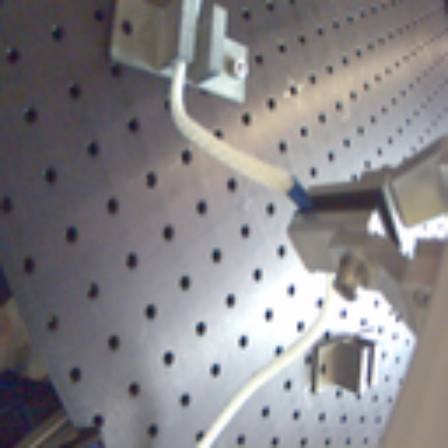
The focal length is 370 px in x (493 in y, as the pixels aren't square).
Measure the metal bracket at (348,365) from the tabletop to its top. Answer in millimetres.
approximately 29 mm
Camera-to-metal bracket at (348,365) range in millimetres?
approximately 287 mm
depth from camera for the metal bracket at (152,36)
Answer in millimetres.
approximately 190 mm
